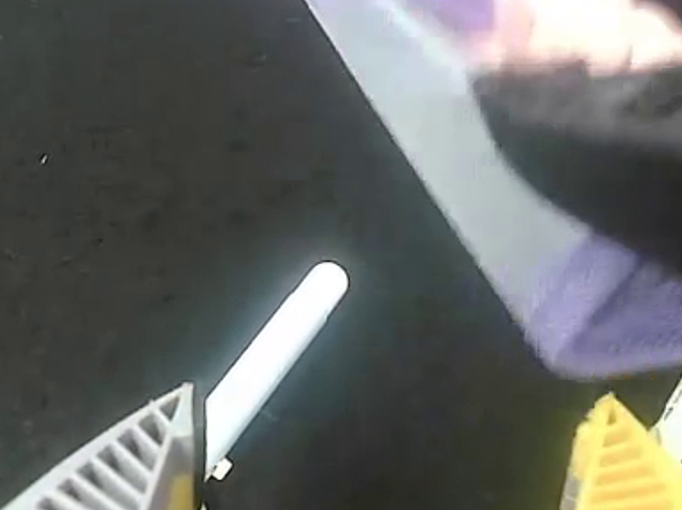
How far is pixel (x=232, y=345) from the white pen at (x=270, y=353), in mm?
12 millimeters
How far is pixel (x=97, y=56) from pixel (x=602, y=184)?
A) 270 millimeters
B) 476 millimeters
A
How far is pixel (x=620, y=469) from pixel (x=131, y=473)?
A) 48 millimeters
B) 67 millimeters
B
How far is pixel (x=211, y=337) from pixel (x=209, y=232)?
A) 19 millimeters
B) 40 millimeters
B
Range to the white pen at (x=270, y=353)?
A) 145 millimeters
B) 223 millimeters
B
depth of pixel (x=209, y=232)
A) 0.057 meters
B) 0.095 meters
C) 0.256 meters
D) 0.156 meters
C
